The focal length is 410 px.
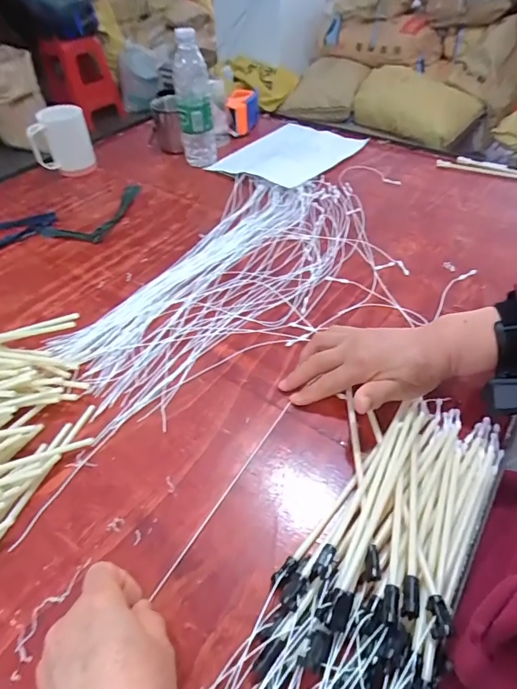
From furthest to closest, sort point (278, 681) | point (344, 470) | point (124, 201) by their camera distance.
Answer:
point (124, 201) → point (344, 470) → point (278, 681)

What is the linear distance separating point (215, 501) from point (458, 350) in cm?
25.6

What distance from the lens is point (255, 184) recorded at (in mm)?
740

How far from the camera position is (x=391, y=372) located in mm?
370

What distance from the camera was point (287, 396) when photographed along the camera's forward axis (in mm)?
428

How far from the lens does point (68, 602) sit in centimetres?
30.7

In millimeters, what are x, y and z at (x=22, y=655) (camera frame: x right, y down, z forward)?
(-165, 217, 285)

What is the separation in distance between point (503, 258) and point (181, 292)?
457mm

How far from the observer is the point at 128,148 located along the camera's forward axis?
914 mm

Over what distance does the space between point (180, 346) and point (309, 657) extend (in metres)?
0.319

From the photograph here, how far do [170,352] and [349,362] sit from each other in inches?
8.17

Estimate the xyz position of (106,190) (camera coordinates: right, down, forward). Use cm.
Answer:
(-28.1, -28.4, 75.2)

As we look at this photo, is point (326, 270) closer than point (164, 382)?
No

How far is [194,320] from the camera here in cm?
50.4

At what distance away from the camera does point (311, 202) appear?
69.8cm

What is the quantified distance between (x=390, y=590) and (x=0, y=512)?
1.016ft

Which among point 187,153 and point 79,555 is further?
point 187,153

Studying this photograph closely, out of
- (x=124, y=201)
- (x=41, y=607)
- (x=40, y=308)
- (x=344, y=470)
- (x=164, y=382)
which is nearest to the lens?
(x=41, y=607)

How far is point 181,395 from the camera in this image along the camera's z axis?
43.4 cm

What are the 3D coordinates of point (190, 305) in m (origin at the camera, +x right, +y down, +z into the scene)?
(-0.087, -0.050, 0.523)

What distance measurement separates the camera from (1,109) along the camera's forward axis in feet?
7.472

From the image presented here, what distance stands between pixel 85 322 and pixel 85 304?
0.035 m

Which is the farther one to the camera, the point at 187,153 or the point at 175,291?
the point at 187,153
